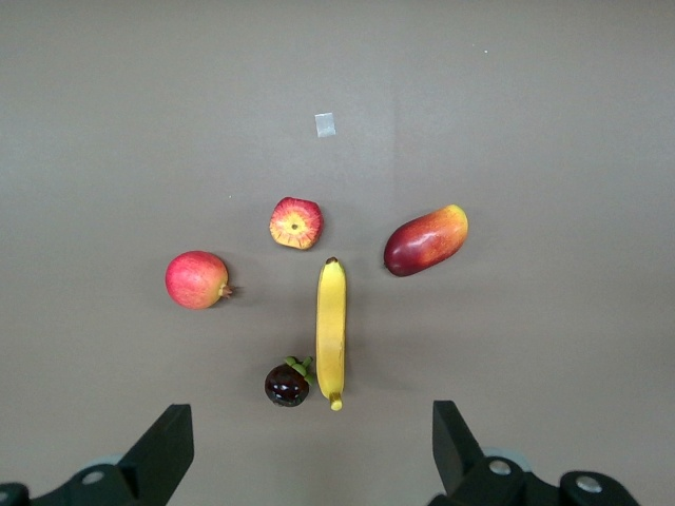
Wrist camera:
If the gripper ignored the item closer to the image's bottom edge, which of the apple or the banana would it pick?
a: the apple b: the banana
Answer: a: the apple
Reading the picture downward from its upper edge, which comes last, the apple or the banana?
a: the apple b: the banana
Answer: b: the banana
